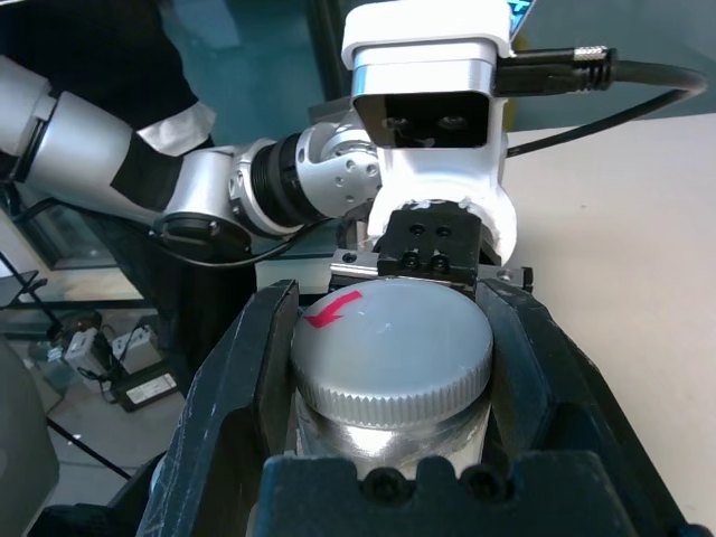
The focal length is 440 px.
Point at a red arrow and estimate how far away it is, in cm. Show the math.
Position in the image: (327, 316)
Endpoints: (311, 323), (362, 294)
Apparent span = √((362 - 311)² + (323 - 294)²) = 59 px
Physical span ≈ 1.7 cm
Distance from the camera = focal length × physical span / apparent span = 440 × 1.7 / 59 = 12.7 cm
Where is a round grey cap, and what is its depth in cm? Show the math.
Position in the image: (392, 352)
Endpoints: (292, 347), (490, 360)
Apparent span = √((490 - 292)² + (360 - 347)²) = 198 px
Physical span ≈ 4.9 cm
Distance from the camera = focal length × physical span / apparent span = 440 × 4.9 / 198 = 10.9 cm
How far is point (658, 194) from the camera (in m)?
0.45
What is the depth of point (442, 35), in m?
0.14
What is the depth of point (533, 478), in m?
0.06
